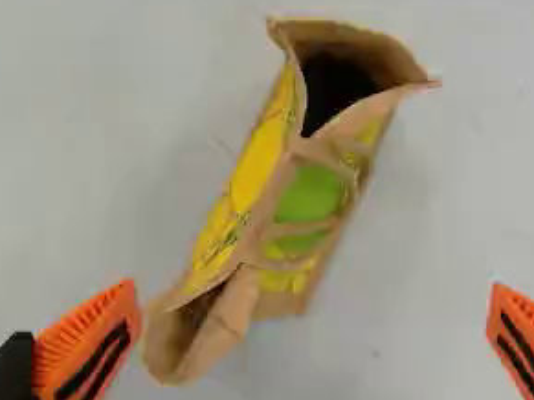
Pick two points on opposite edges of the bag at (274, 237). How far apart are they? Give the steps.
Actual span ≈ 40.0 cm
Endpoints: (227, 352), (361, 30)
Span in pixels = √((361 − 227)² + (352 − 30)²) = 349 px
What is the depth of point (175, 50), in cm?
81.5
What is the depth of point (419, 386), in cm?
79.8
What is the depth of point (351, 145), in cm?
58.6
